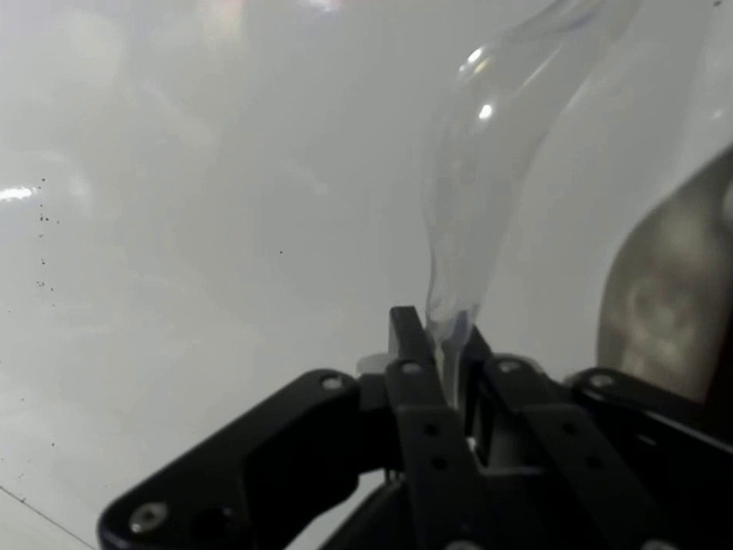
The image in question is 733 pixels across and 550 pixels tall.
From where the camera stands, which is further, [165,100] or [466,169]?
[165,100]

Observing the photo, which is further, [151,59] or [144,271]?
[144,271]

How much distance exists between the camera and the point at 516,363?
0.432ft

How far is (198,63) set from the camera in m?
0.249

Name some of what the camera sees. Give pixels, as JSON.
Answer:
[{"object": "clear handle", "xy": [488, 168]}]

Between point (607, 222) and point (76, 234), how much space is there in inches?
10.53

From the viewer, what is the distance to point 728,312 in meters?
0.176

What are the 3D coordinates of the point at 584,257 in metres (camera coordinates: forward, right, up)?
(0.191, 0.072, 0.006)

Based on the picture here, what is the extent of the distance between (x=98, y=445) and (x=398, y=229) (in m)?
0.238

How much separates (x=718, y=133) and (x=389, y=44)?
11.0cm

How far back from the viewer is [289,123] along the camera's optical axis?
0.764 feet

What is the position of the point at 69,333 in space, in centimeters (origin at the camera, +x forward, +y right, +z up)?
(32.3, -17.6, -3.5)

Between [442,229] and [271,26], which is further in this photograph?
[271,26]

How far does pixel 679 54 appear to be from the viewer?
0.560 feet

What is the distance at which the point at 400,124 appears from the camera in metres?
0.212

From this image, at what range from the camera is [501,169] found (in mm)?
197

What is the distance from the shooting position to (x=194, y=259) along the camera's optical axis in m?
0.269

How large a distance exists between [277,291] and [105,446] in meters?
0.168
